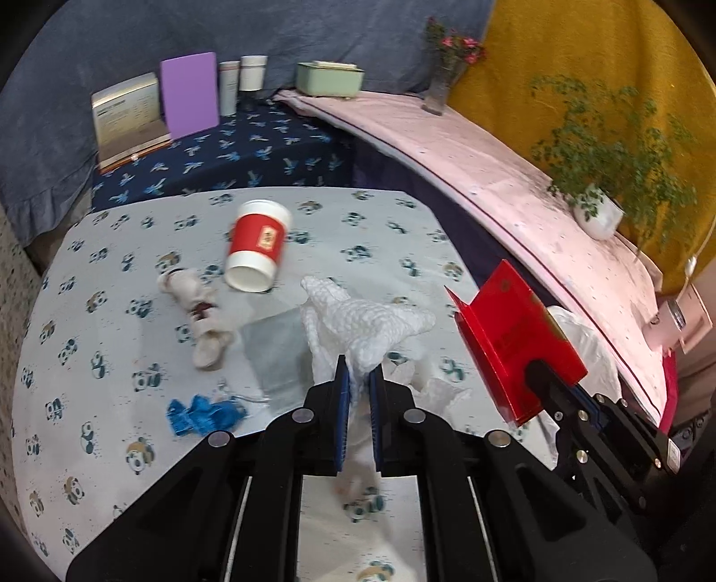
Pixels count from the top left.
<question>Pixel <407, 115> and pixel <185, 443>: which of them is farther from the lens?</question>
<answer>pixel <407, 115></answer>
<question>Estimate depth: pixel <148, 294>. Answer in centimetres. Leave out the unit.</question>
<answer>25.1</answer>
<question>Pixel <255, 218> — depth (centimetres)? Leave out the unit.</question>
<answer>27.3</answer>
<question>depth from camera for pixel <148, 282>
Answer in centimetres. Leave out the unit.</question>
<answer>26.0</answer>
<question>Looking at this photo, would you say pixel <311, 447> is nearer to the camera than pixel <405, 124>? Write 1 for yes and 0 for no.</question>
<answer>1</answer>
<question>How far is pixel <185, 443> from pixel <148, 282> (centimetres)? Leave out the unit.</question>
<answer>19.5</answer>
